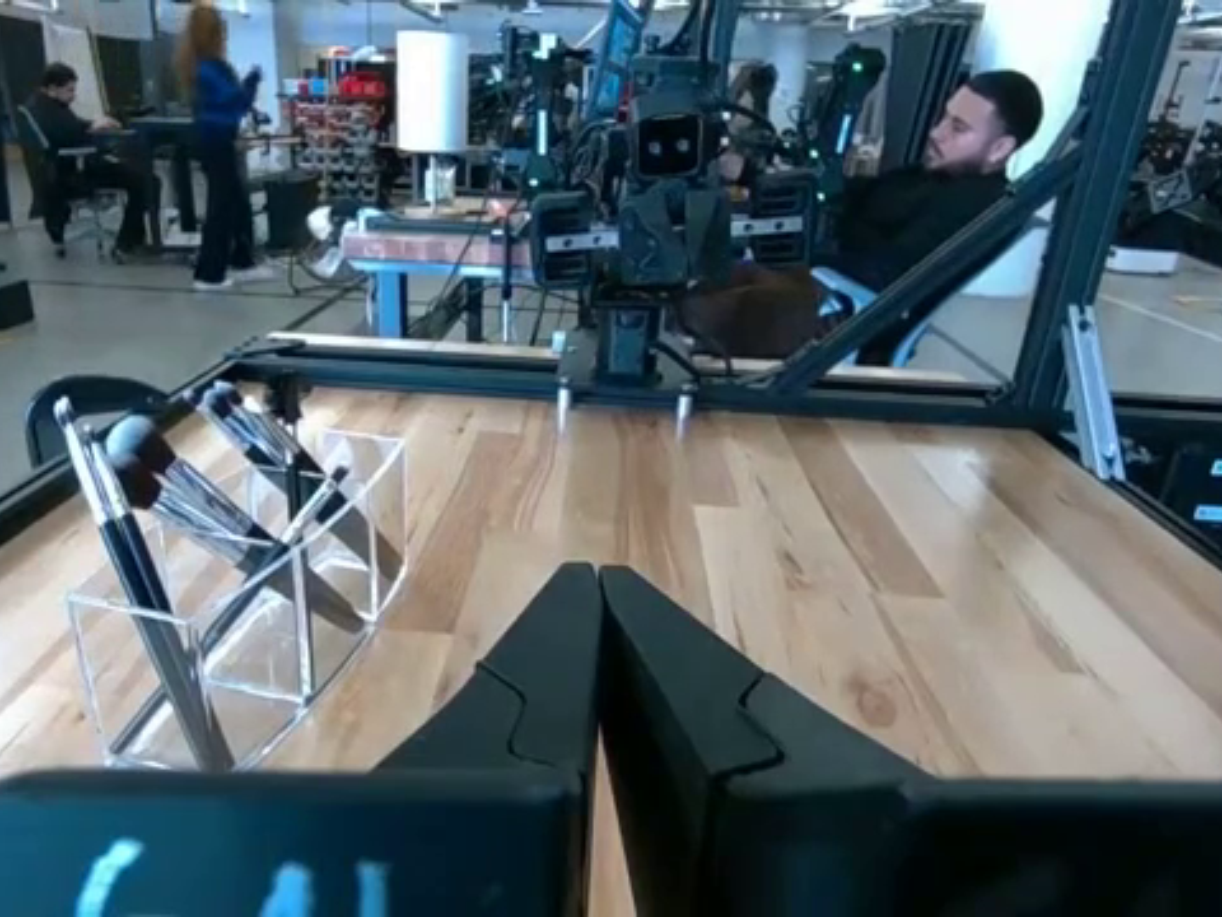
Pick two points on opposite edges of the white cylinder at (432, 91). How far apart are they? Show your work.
Real size ≈ 15.1 cm
Endpoints: (398, 91), (467, 91)
Size in the image = 467 − 398 = 69 px
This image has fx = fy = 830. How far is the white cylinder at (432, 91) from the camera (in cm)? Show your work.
Distance = focal length × real size / size in the image = 830 × 15.1 / 69 = 181.6 cm
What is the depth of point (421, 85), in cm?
177.1
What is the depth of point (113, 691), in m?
0.362
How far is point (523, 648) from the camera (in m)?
0.079
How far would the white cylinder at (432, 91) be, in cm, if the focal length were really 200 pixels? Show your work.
Distance = focal length × real size / size in the image = 200 × 15.1 / 69 = 43.8 cm
